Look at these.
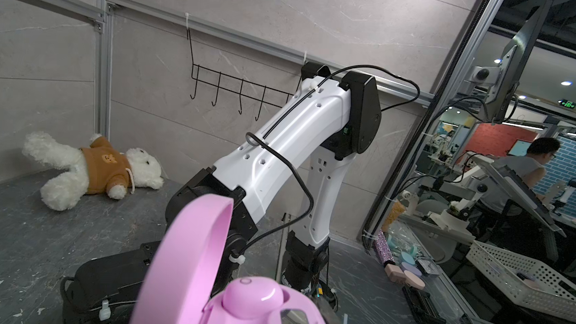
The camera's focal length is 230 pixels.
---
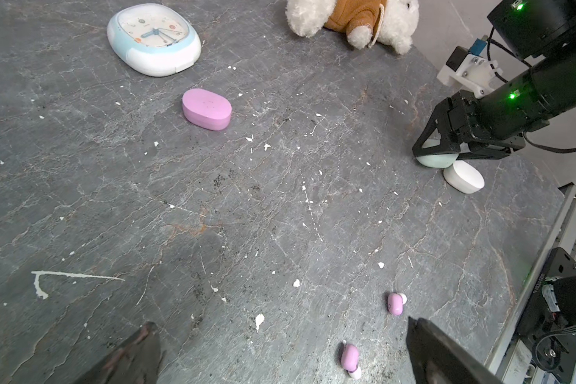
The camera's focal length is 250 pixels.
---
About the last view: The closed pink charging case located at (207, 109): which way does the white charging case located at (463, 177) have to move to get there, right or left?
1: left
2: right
1
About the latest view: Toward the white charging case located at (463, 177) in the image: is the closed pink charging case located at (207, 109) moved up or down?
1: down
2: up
1
